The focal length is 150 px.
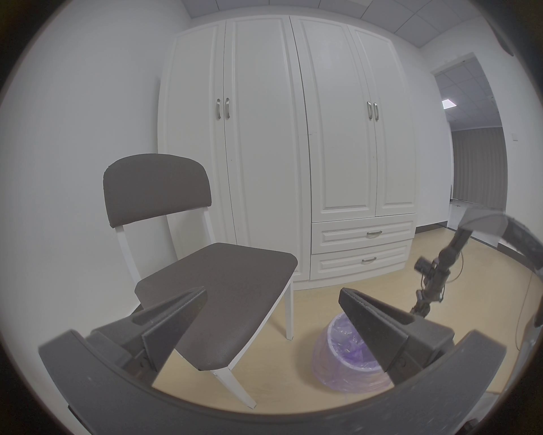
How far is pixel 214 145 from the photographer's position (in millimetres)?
641

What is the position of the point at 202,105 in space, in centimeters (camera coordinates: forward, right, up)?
(58.4, -35.0, 56.9)

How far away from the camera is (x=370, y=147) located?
0.650 metres

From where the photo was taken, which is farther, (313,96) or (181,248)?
(181,248)

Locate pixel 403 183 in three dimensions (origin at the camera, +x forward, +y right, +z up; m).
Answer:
(0.697, 0.817, 0.213)

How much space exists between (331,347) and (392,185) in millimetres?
872

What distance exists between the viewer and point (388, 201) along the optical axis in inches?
28.58

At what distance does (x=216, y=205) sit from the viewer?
71.7cm

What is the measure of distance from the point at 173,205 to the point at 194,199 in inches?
3.48

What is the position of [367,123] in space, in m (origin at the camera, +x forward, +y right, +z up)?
(0.616, 0.519, 0.508)

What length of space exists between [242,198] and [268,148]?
0.270 m

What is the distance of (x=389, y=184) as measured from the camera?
2.299ft

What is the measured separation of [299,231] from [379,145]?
0.662 meters

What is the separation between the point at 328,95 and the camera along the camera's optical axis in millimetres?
581

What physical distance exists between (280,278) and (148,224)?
92.8 centimetres

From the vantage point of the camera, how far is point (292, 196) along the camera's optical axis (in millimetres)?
712

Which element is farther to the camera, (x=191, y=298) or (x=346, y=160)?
(x=346, y=160)

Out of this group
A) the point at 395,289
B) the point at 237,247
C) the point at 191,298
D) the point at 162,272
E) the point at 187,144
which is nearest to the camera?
the point at 191,298

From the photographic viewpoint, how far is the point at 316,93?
1.903ft

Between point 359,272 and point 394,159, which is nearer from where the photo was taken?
point 394,159

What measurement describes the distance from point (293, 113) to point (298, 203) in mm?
442

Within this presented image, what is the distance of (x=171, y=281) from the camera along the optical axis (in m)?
0.325

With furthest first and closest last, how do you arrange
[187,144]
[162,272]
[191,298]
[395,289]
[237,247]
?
1. [395,289]
2. [187,144]
3. [237,247]
4. [162,272]
5. [191,298]
